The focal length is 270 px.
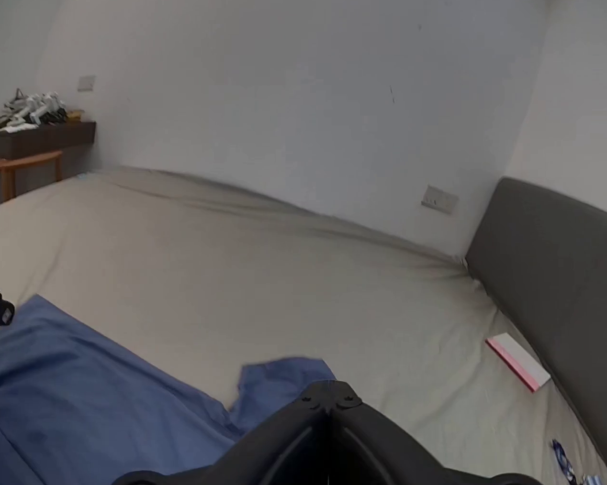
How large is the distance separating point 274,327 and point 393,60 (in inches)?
47.43

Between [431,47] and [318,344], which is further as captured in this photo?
[431,47]

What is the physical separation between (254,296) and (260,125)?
3.005 feet

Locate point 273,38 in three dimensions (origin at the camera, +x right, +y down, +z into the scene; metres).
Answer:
(-0.164, -0.955, 1.046)

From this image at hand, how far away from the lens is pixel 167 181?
3.881ft

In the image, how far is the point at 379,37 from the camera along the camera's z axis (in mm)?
985

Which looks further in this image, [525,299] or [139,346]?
[525,299]

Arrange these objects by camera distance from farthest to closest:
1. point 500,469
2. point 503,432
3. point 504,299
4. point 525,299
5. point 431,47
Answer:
point 431,47
point 504,299
point 525,299
point 503,432
point 500,469

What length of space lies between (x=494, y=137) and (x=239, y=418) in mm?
1471

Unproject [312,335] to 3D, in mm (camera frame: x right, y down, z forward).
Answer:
(16, 180, 510)

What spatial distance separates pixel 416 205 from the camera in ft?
4.056

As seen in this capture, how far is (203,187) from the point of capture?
3.948ft

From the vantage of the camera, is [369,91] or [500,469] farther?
[369,91]

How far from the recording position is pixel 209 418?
0.295 metres

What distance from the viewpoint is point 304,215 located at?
1.206 m

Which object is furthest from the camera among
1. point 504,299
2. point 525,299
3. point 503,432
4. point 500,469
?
point 504,299

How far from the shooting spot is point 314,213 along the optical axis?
1280 mm

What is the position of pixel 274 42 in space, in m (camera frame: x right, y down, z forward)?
(-0.156, -0.932, 1.053)

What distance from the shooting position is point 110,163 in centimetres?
135.9

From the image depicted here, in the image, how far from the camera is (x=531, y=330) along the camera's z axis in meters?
0.660

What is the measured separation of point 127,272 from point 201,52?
3.808 feet

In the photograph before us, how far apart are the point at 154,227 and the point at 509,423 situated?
103.4 cm

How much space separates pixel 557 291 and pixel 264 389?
2.933ft
